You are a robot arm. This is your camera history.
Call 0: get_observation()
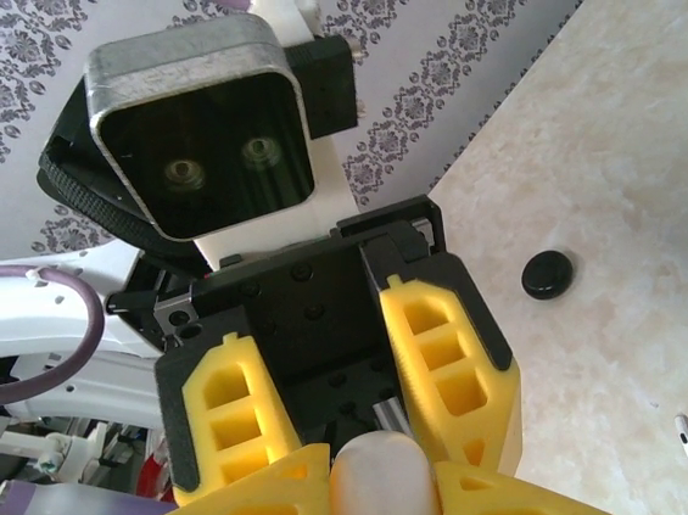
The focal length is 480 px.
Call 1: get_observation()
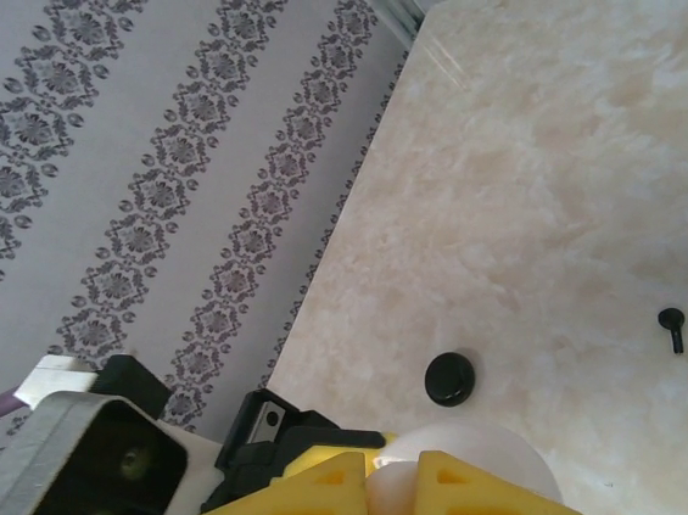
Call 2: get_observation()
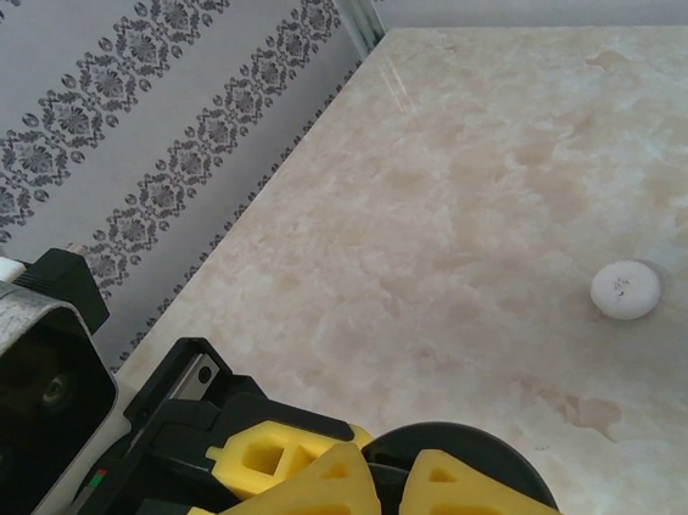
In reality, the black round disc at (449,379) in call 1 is 1.9 inches wide.
